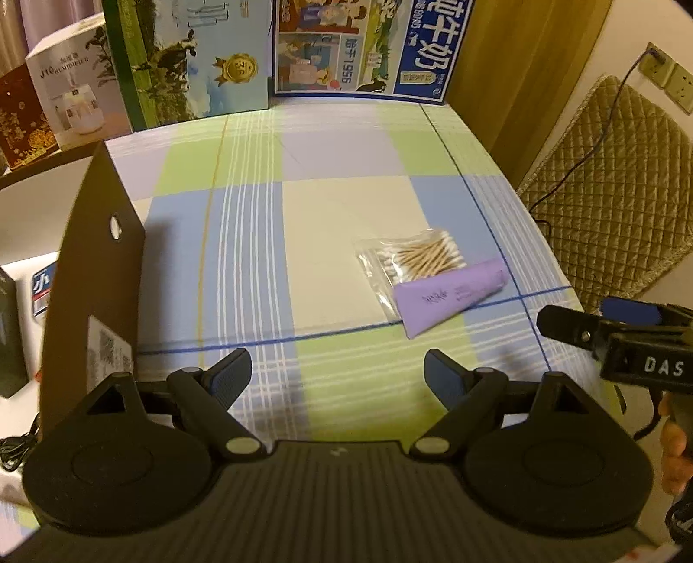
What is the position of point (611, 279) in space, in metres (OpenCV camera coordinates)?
(0.614, 0.013, 0.533)

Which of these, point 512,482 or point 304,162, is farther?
point 304,162

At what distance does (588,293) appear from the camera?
601 millimetres

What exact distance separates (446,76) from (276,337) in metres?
0.463

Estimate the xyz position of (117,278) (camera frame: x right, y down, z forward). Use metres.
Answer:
(-0.166, 0.004, 0.200)

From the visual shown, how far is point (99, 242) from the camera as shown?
0.576 feet

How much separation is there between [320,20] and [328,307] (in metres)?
0.374

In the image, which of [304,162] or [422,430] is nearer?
[422,430]

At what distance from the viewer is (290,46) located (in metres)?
0.363

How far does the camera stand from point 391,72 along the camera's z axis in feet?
1.370

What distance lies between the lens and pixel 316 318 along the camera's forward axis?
0.256 meters

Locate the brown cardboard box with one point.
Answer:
(93, 277)

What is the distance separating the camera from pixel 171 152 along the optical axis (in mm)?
345

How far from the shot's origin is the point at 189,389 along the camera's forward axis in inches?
3.24

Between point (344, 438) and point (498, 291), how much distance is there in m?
0.199

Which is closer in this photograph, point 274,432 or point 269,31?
point 274,432

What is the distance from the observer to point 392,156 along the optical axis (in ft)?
1.233

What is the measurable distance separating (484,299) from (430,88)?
361 mm
